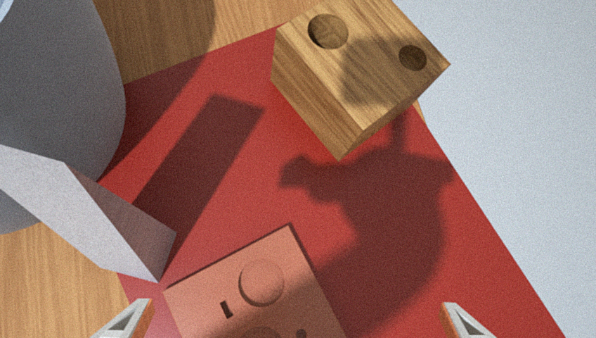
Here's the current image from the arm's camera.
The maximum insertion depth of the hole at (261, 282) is 0.6 cm.
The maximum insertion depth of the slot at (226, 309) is 0.7 cm.
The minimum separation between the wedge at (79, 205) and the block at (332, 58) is 15.2 cm.
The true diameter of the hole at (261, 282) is 3.7 cm.
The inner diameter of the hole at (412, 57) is 2.4 cm.
